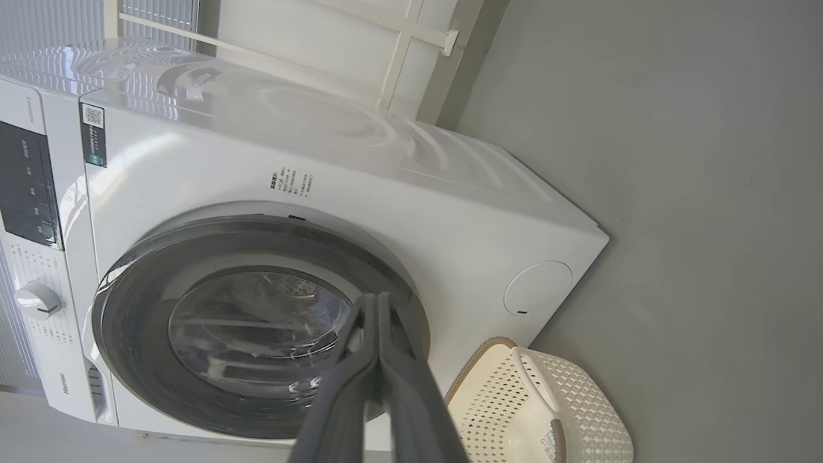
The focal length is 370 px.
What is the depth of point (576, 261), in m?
0.513
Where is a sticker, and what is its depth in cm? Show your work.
Pixel: (93, 114)
Edge pixels: (92, 105), (95, 165)
Size in the image = sqrt((95 - 92)**2 + (165 - 105)**2) = 60 px
Real size ~ 6.0 cm
Depth = focal length * real size / size in the image = 370 * 6.0 / 60 = 37.0 cm
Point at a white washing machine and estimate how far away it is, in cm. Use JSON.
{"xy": [215, 200], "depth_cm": 40.4}
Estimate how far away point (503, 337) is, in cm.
55.5
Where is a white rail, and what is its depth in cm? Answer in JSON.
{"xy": [401, 23], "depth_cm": 100.2}
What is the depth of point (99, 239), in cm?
41.7
